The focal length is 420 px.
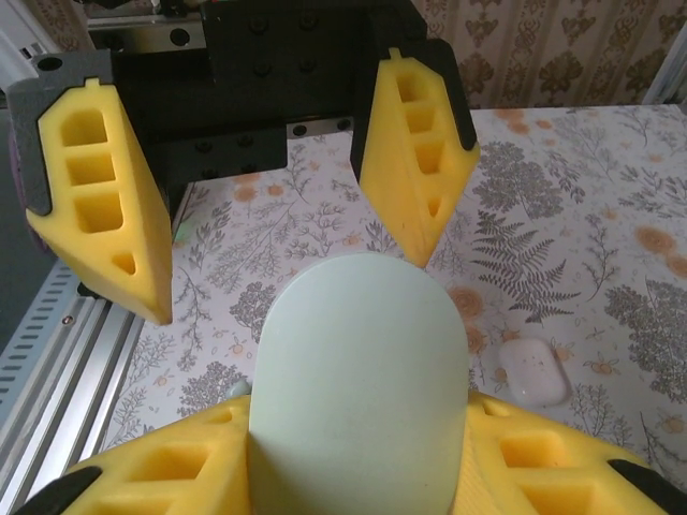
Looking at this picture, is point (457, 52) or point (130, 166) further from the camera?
point (457, 52)

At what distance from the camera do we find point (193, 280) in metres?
0.454

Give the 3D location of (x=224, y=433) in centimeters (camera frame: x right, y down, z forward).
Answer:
(-2.1, 3.1, 7.3)

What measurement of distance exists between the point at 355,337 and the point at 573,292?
1.364 ft

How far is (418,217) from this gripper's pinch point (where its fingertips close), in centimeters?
5.9

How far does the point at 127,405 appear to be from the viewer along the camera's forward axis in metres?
0.366

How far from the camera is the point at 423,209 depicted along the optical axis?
4.77 inches

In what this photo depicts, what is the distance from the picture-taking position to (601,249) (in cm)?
45.6

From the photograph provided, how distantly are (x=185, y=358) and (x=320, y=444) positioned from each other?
0.358m

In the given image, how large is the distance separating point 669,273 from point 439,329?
47.8 cm

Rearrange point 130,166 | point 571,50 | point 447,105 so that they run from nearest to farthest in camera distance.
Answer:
point 130,166 < point 447,105 < point 571,50

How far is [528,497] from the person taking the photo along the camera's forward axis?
0.058 metres

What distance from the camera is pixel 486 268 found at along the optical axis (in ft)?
1.462

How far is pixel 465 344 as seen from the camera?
7.7 centimetres

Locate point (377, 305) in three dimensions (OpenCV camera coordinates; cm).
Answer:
(0.6, 0.9, 7.6)

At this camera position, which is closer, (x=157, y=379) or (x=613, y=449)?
(x=613, y=449)

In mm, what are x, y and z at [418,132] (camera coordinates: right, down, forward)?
(22, -39, 131)

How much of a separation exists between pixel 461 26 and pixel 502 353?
49.9 centimetres

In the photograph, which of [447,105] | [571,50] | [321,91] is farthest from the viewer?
[571,50]

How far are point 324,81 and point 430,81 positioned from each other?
43mm

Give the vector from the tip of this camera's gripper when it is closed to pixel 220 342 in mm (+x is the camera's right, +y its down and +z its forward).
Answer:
(-123, 47, 310)

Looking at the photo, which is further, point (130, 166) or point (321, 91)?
point (321, 91)

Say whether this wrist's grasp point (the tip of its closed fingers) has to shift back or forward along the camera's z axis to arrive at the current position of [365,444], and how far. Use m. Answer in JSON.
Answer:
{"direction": "back", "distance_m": 0.020}

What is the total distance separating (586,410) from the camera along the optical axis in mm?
346

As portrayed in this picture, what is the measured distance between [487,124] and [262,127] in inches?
21.23

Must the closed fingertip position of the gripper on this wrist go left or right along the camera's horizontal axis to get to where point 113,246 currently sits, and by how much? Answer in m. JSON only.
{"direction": "left", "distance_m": 0.059}

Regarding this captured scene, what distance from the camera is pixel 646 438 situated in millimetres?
330
